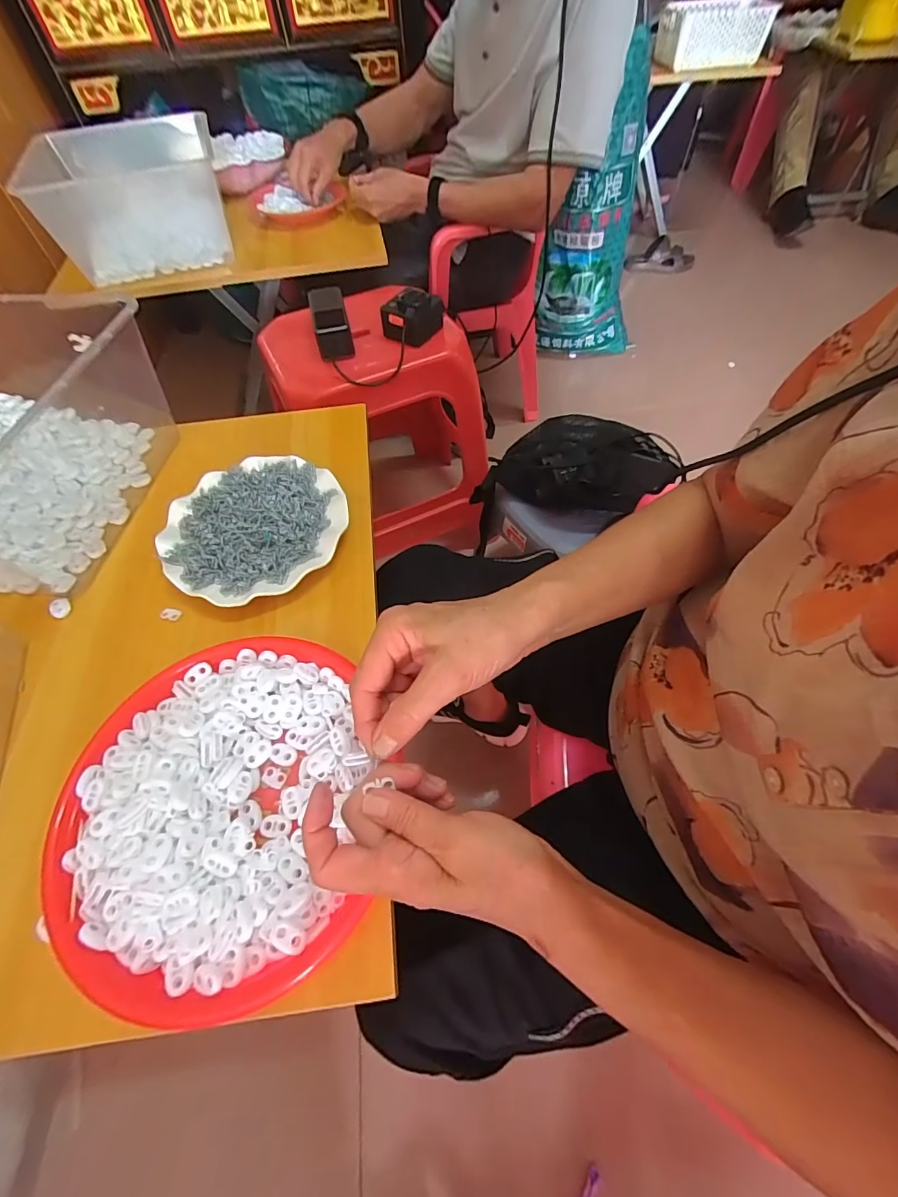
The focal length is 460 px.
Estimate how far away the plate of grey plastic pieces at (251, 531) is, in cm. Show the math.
Edge pixels: (155, 536), (342, 536)
Actual size: about 19.2 cm
Apparent size = 342 - 155 = 187 px
Distance from the camera = focal length * actual size / apparent size = 460 * 19.2 / 187 = 47.2 cm
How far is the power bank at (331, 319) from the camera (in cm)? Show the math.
Edge pixels: (323, 287), (340, 360)
Actual size: about 12.1 cm
Apparent size = sqrt((340 - 323)^2 + (360 - 287)^2) = 75 px
Distance from the camera = focal length * actual size / apparent size = 460 * 12.1 / 75 = 74.2 cm
